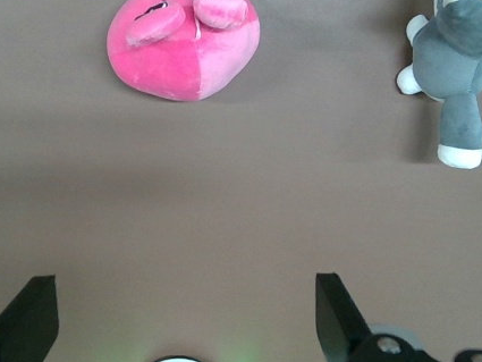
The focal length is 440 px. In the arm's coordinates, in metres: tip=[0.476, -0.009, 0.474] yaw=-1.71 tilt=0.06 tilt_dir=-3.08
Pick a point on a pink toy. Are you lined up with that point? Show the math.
Pink toy: pixel (182, 39)
Where the gripper would land: (201, 106)
Offset right in the picture ≈ -0.017 m
Offset up in the picture ≈ 0.094 m
Picture right, in the arm's axes = (cos(yaw), sin(yaw)) = (cos(-1.71), sin(-1.71)) = (-0.139, -0.990)
Picture up, in the arm's axes = (-sin(yaw), cos(yaw)) = (0.990, -0.139)
Move = offset right × picture right + offset up × picture up = -0.017 × (-0.139, -0.990) + 0.094 × (0.990, -0.139) = (0.095, 0.004) m
Target = tip + move = (0.476, -0.009) + (0.095, 0.004) = (0.571, -0.005) m
Length of the move = √(0.095² + 0.004²) = 0.095 m
Lined up (within 0.02 m)? 0.095 ≥ 0.02, so no
